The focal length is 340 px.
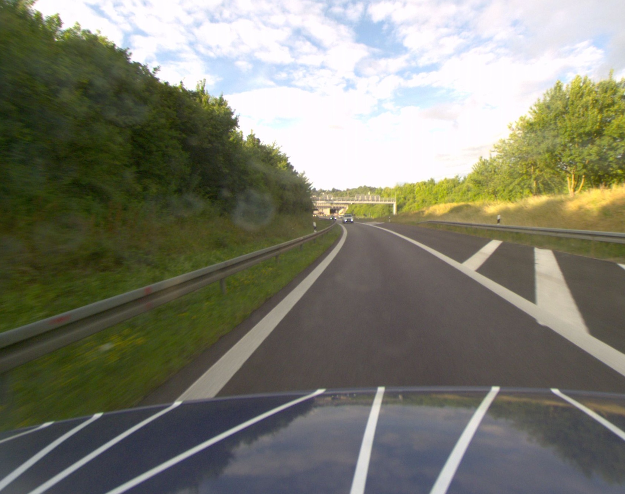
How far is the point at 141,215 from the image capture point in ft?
36.8

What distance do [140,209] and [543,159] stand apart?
25233mm

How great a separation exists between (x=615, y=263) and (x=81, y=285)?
12468mm

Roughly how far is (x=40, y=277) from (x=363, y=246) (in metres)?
12.6

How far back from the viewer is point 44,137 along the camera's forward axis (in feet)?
35.4

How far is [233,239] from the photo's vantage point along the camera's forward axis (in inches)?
638

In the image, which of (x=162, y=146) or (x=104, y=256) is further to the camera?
(x=162, y=146)

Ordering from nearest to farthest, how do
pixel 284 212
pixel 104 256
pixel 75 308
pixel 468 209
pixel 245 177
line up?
pixel 75 308 → pixel 104 256 → pixel 245 177 → pixel 284 212 → pixel 468 209

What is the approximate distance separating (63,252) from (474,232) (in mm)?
18752

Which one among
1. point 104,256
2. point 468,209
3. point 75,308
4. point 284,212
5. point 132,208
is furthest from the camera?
point 468,209

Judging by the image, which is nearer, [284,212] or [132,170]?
[132,170]

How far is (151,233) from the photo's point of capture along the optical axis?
11.6 m

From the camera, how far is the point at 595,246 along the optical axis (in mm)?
9005

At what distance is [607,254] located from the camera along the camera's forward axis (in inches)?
331

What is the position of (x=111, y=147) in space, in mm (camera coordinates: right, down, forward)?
(-5736, -3013, 11314)

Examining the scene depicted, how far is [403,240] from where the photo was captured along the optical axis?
19.6 metres

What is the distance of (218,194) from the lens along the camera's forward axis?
62.7ft

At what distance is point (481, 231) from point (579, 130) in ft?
30.1

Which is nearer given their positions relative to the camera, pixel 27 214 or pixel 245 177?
pixel 27 214

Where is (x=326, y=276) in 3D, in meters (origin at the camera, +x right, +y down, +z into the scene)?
(0.49, 0.81, 9.60)

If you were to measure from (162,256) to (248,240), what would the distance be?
686 cm

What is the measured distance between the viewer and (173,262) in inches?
418

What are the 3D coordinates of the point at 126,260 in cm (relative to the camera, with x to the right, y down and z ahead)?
(-419, 27, 914)
